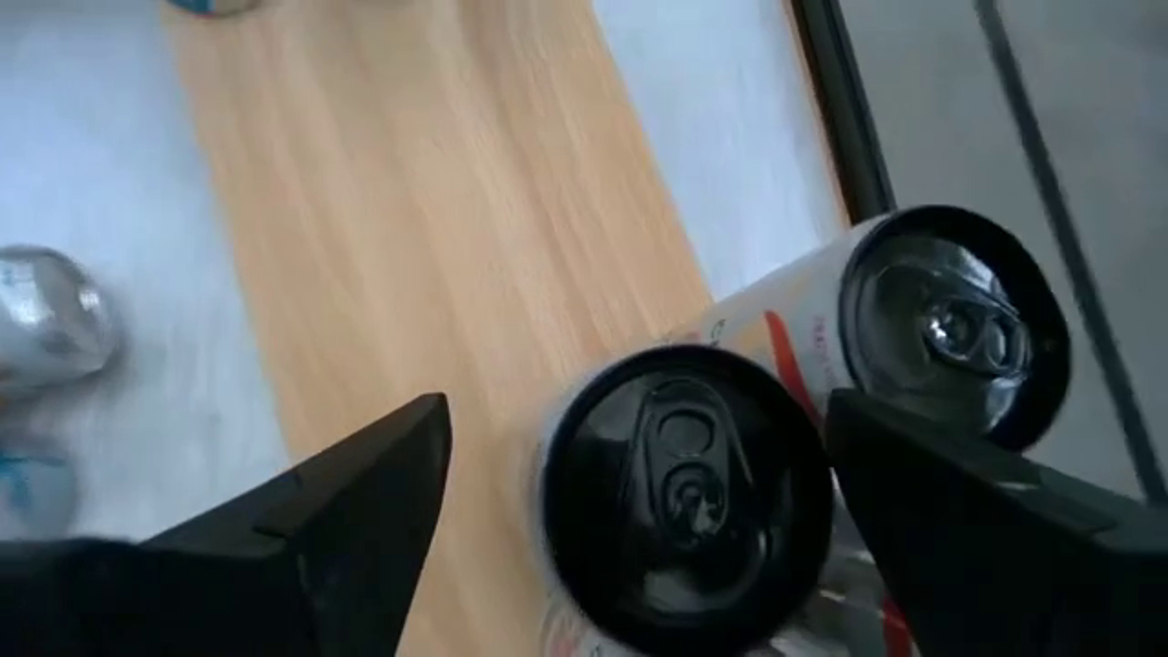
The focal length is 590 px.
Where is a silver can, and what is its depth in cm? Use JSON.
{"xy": [59, 327], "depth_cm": 22.4}
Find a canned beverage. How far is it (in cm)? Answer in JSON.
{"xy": [909, 316], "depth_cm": 12.1}
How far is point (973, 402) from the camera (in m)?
0.118
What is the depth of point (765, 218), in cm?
35.0
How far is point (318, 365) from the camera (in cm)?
24.6
